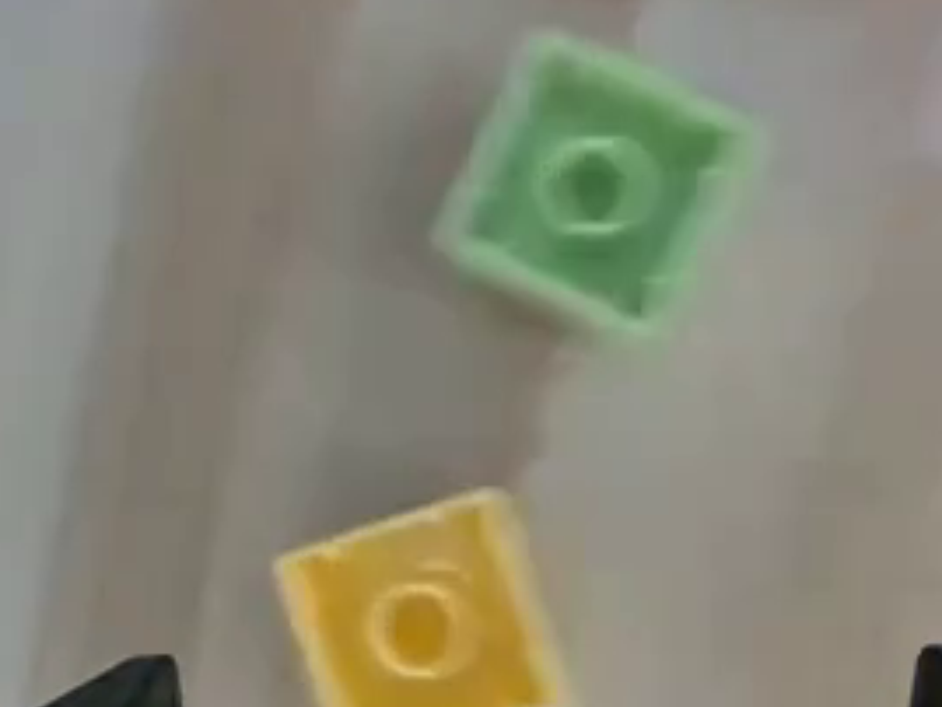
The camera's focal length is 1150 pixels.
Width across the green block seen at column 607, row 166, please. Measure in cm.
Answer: About 3.4 cm
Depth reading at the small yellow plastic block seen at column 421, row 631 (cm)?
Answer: About 15.9 cm
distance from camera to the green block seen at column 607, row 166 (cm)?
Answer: About 15.6 cm
